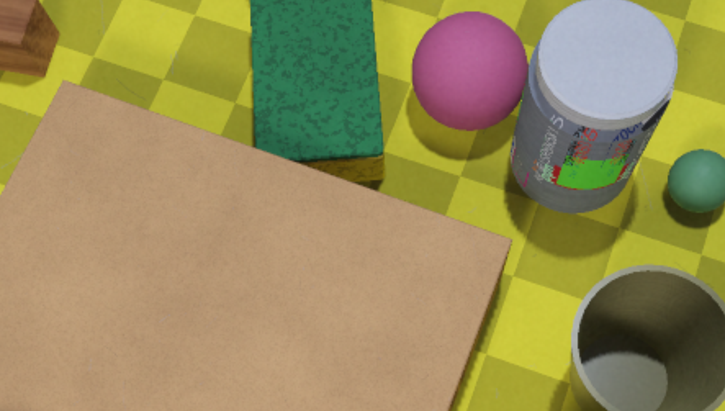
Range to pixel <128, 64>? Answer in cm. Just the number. 61.1
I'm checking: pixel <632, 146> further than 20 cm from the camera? Yes.
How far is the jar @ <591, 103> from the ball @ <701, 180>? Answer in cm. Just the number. 11.4
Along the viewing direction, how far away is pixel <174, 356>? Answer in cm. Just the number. 47.8
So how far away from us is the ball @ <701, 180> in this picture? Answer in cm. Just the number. 52.8
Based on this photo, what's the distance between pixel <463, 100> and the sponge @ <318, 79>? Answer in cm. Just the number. 8.5
